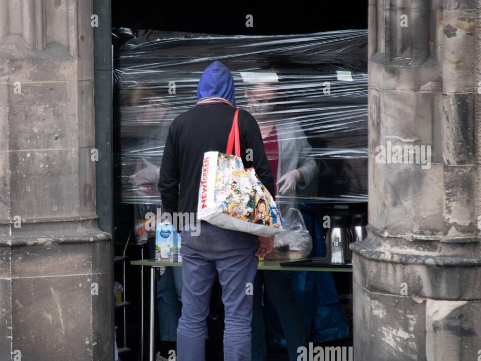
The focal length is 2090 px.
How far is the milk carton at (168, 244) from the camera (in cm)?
1326.6
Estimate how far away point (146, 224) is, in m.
13.727
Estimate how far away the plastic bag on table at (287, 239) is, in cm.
1315.6
